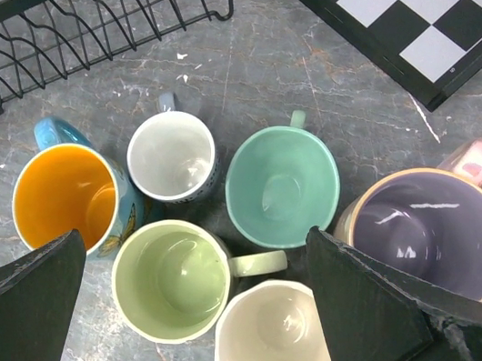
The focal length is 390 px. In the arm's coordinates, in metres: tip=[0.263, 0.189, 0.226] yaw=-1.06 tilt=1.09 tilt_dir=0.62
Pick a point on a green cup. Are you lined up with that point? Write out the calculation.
Green cup: at (281, 185)
Where the gripper would land if it went straight down: (237, 254)
Offset right in the image ≈ 0.033 m
Offset up in the image ≈ 0.065 m
Image right, in the arm's axes = (cos(yaw), sin(yaw)) = (cos(-1.06), sin(-1.06)) = (0.489, -0.872)
Image up, in the arm's axes = (-sin(yaw), cos(yaw)) = (0.872, 0.489)
Move = offset right × image right + offset up × image up = 0.033 × (0.489, -0.872) + 0.065 × (0.872, 0.489) = (0.073, 0.003) m
Goal = tip + move = (0.263, 0.189) + (0.073, 0.003) = (0.336, 0.192) m
Distance to move = √(0.073² + 0.003²) = 0.073 m
Lined up (within 0.02 m)? 0.073 ≥ 0.02, so no
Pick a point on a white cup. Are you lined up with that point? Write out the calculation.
White cup: at (172, 147)
Where the gripper would land if it went straight down: (237, 254)
Offset right in the image ≈ -0.053 m
Offset up in the image ≈ 0.088 m
Image right, in the arm's axes = (cos(yaw), sin(yaw)) = (cos(-1.06), sin(-1.06)) = (0.489, -0.872)
Image up, in the arm's axes = (-sin(yaw), cos(yaw)) = (0.872, 0.489)
Move = offset right × image right + offset up × image up = -0.053 × (0.489, -0.872) + 0.088 × (0.872, 0.489) = (0.051, 0.089) m
Goal = tip + move = (0.263, 0.189) + (0.051, 0.089) = (0.314, 0.278) m
Distance to move = √(0.051² + 0.089²) = 0.103 m
Lined up (within 0.02 m)? 0.103 ≥ 0.02, so no
